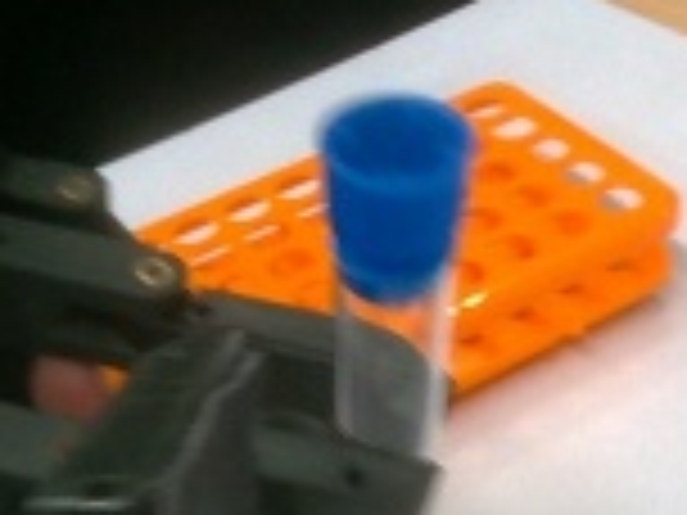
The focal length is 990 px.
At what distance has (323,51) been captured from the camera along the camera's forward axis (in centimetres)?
129.7

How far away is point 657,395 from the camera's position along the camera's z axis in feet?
1.115

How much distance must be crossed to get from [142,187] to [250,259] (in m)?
0.168

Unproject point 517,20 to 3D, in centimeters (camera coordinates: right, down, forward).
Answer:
(10.4, -13.9, 59.1)

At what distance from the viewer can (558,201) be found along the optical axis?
1.188 ft

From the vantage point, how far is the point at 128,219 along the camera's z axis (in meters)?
0.497

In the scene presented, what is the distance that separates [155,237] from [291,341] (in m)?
0.250

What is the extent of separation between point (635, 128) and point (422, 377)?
377 mm

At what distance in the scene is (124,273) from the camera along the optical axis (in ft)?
0.504

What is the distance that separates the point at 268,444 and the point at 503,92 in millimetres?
327

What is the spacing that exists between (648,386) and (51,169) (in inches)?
9.68

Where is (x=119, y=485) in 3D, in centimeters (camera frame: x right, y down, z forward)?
(-1.6, 1.6, 7.0)

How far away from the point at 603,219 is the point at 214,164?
0.236 m

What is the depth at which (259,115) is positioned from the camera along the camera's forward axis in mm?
555

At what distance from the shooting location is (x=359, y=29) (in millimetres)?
1320

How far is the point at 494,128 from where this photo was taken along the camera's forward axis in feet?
1.360

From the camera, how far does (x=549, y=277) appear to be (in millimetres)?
335

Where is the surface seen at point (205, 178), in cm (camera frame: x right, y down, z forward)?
(-6.9, -3.9, 51.4)
